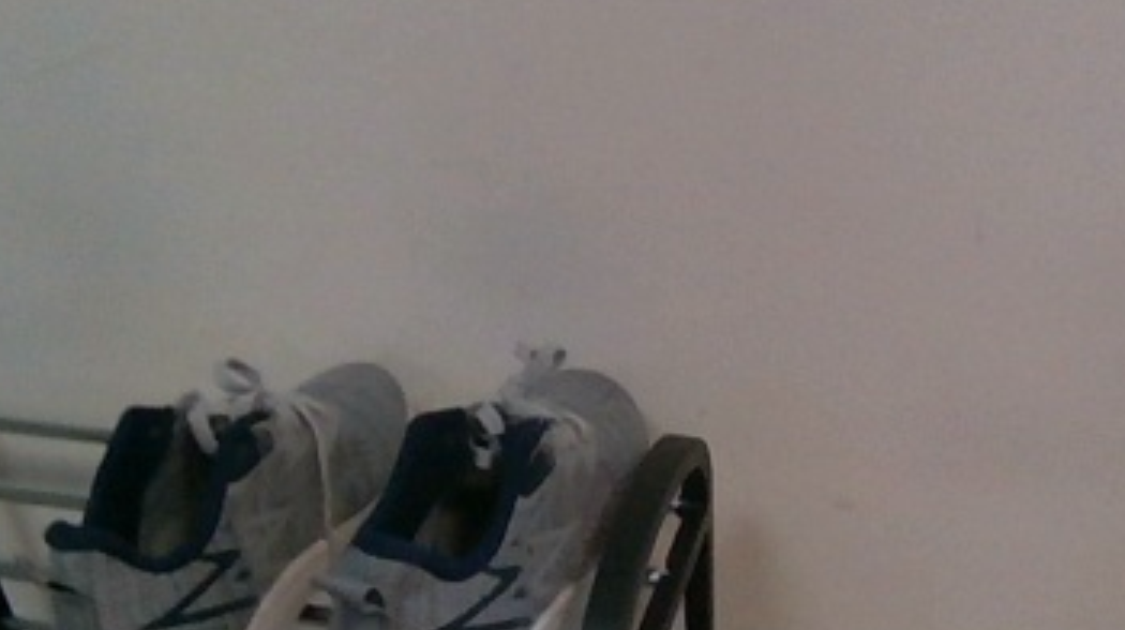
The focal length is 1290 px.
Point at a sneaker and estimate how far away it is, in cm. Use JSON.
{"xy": [223, 496], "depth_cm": 50.5}
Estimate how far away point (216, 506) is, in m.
0.502
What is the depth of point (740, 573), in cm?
70.5
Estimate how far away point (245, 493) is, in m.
0.515
